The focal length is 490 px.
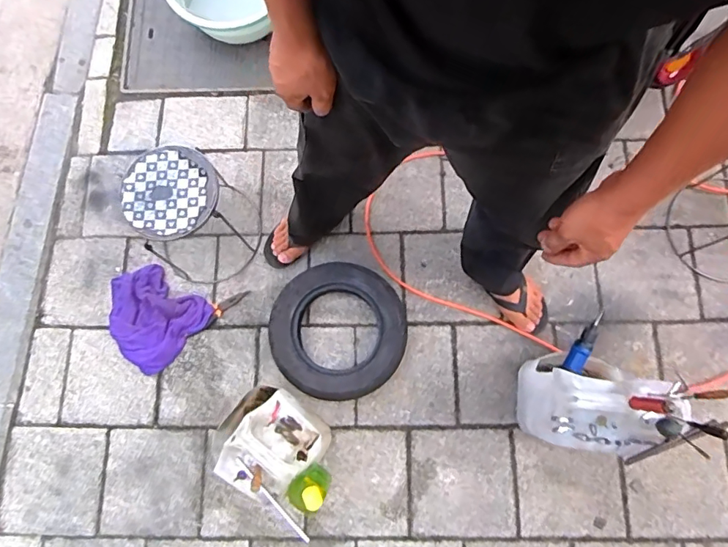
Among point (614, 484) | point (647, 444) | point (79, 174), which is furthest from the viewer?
point (79, 174)

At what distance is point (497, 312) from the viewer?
1228mm

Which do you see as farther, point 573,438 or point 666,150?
point 573,438

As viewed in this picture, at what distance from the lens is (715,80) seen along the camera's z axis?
39.6 centimetres

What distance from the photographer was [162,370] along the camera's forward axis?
1.226m

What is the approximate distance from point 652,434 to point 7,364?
144.6 cm

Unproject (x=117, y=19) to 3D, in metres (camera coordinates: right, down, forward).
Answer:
(-0.770, -0.792, 1.521)

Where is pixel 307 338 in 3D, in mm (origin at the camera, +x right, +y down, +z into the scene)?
(-144, 165, 1237)

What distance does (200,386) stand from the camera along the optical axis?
3.960 feet

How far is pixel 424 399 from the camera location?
1.189 m

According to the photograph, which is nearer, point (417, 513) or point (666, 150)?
point (666, 150)

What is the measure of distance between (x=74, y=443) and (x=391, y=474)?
2.519ft

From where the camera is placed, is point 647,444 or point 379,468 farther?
point 379,468

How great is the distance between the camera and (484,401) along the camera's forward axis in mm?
1174

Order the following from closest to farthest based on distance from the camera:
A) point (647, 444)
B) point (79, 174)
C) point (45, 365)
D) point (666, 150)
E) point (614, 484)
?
point (666, 150), point (647, 444), point (614, 484), point (45, 365), point (79, 174)

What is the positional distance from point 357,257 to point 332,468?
1.732ft

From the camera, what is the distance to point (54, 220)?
4.384ft

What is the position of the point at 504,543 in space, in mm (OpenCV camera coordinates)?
(319, 611, 1103)

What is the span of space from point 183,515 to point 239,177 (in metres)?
0.869

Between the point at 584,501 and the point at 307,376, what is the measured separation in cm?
69.1

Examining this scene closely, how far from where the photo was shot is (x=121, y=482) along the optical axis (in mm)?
1156

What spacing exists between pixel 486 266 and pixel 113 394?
0.968 m

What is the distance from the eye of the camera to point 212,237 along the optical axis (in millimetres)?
1309
